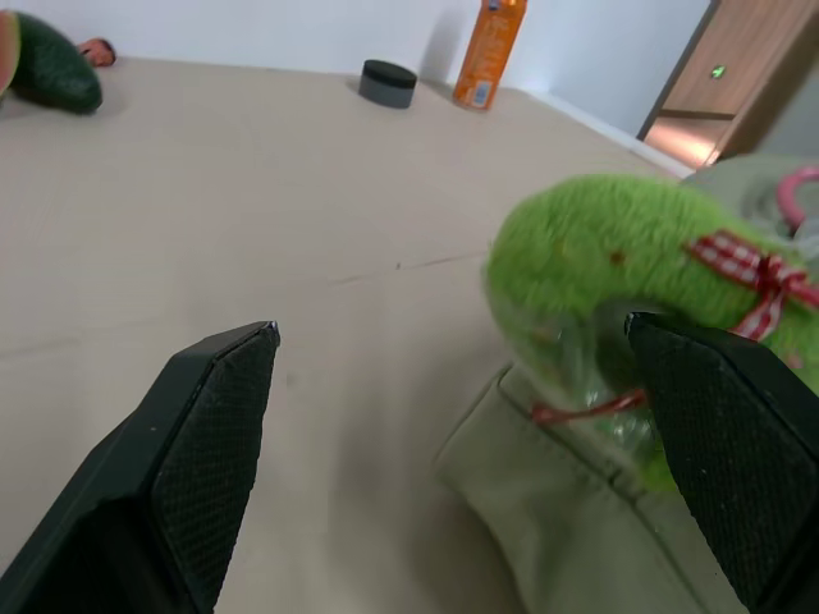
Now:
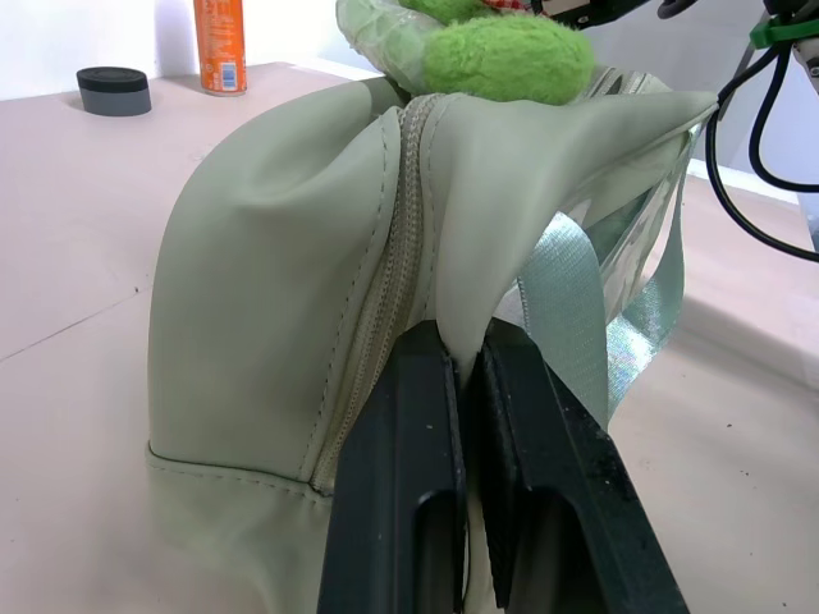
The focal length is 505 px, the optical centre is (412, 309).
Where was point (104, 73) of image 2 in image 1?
[385, 67]
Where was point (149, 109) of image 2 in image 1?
[407, 106]
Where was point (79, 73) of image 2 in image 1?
[366, 62]
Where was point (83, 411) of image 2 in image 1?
[356, 356]
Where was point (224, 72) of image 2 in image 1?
[479, 89]
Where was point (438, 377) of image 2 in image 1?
on the gripper
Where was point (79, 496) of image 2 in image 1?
[352, 427]
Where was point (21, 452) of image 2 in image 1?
[310, 372]
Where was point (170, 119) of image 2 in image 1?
[425, 119]
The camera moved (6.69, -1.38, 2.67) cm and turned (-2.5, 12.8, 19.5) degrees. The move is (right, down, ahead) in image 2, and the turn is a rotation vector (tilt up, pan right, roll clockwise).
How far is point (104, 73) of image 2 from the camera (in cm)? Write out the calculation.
In image 1: (385, 67)
Lens distortion: too large to triangulate
Depth ≈ 51.5 cm
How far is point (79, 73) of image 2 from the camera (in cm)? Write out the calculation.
In image 1: (366, 62)
Lens distortion: too large to triangulate
Depth ≈ 50.2 cm
